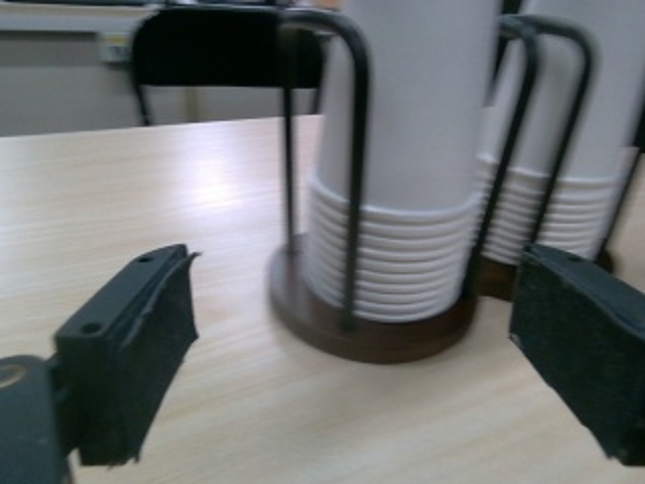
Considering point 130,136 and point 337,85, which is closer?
point 337,85

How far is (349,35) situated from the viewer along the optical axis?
0.148 meters

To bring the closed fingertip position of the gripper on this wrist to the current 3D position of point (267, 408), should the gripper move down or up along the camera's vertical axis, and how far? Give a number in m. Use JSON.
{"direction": "down", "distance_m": 0.055}

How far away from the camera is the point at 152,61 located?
94.5 cm

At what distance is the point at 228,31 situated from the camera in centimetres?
92.2

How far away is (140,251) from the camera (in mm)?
256

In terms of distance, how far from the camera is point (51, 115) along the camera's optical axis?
4.352 feet

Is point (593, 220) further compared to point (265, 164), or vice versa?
point (265, 164)

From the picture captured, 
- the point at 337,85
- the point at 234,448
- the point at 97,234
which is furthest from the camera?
the point at 97,234

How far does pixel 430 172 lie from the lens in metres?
0.172

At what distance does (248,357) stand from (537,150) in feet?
0.554

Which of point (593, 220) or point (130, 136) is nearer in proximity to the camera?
point (593, 220)

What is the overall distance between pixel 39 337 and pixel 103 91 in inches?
55.79

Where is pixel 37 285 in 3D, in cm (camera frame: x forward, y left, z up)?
(21.9, 14.7, -2.2)

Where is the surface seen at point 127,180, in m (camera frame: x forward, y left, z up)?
(0.350, 0.158, 0.050)

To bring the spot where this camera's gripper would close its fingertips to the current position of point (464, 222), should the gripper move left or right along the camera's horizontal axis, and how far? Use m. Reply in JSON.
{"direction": "right", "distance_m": 0.054}

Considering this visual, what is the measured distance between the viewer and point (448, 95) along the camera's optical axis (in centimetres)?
16.2

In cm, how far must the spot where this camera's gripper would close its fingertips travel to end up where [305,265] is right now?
10.6

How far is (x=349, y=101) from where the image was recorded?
16.2 cm

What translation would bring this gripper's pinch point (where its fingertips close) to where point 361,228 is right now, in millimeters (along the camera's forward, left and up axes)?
(65, -10, 13)

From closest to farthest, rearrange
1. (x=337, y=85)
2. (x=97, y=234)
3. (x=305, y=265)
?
(x=337, y=85) < (x=305, y=265) < (x=97, y=234)

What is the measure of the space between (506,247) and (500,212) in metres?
0.020

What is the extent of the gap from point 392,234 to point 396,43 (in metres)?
0.072

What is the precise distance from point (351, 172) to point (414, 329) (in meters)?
0.078

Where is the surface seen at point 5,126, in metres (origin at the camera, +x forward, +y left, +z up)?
(1.282, 0.960, 0.350)

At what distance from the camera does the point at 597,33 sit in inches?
7.77

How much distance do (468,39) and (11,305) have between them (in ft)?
0.759
